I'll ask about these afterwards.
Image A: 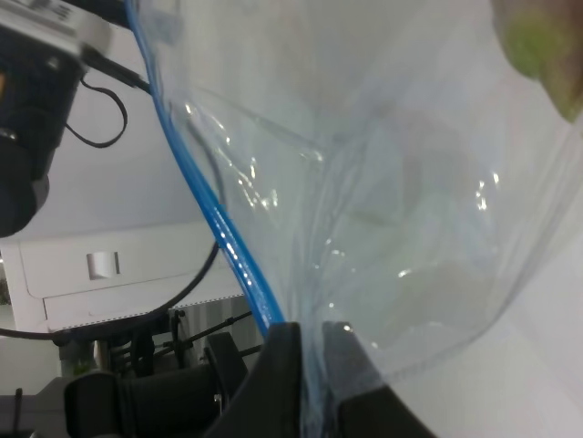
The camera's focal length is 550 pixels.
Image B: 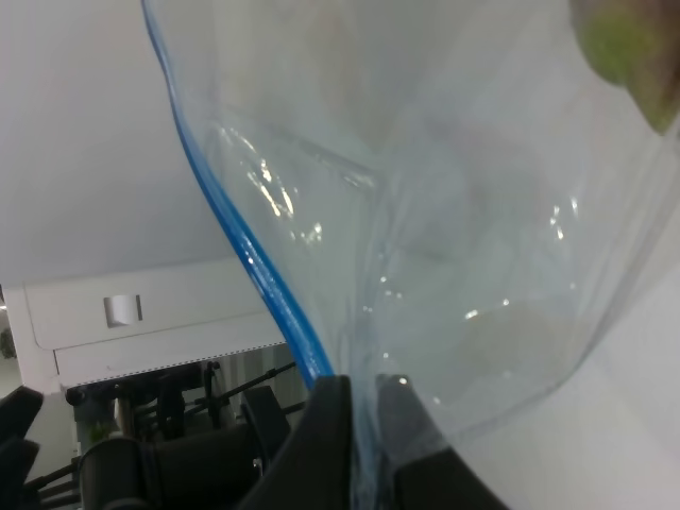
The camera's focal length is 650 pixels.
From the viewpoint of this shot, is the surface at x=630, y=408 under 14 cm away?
no
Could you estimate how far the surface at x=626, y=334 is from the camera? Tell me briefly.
The depth of the surface at x=626, y=334 is 23.2 cm.
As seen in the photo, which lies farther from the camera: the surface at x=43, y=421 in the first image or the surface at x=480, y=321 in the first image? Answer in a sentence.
Of the surface at x=43, y=421 in the first image and the surface at x=480, y=321 in the first image, the one with the larger depth is the surface at x=480, y=321 in the first image.
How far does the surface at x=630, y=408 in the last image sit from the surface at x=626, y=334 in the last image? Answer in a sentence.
The surface at x=626, y=334 in the last image and the surface at x=630, y=408 in the last image are 2.6 cm apart.
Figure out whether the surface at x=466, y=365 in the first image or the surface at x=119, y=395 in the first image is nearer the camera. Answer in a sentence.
Of the surface at x=119, y=395 in the first image and the surface at x=466, y=365 in the first image, nearest the camera position is the surface at x=119, y=395 in the first image.
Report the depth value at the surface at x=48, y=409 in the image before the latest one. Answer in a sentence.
The photo places the surface at x=48, y=409 in the image before the latest one at a depth of 8.7 cm.
